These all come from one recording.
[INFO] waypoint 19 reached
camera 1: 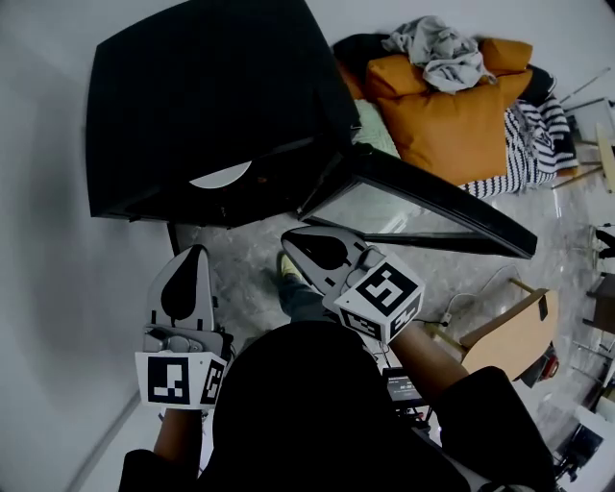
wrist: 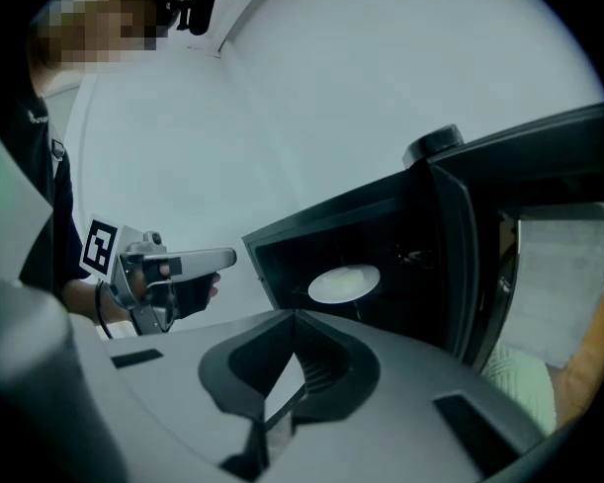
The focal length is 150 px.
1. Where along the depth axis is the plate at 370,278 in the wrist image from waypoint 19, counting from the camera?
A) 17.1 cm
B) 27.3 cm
B)
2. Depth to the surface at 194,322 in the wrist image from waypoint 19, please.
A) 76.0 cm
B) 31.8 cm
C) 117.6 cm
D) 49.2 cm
D)
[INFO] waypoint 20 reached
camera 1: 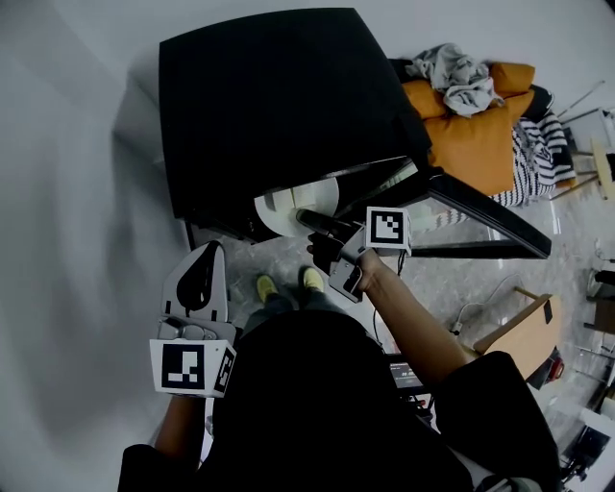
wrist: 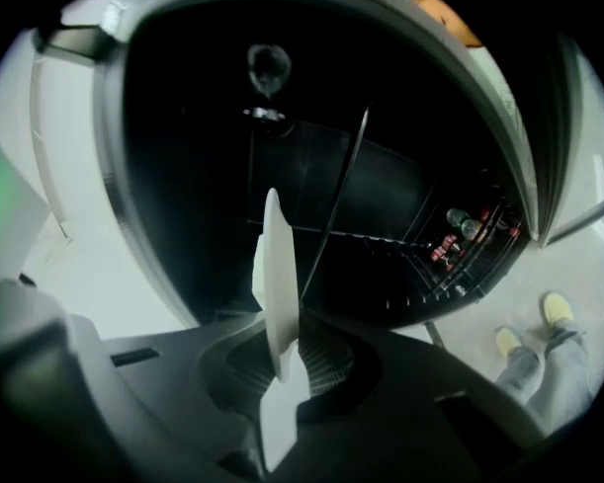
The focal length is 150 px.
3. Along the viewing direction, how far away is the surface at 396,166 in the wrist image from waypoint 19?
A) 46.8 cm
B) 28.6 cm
A)
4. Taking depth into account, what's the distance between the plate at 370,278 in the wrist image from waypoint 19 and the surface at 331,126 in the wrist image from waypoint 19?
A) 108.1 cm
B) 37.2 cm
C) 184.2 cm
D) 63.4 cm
D)
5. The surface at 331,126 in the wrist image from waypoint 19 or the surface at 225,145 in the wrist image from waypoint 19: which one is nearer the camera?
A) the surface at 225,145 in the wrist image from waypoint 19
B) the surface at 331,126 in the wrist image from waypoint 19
B)
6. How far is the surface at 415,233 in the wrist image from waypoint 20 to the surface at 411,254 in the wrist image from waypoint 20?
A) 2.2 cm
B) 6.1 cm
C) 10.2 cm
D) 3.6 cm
B)
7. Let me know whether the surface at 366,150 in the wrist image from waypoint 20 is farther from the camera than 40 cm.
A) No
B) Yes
A)
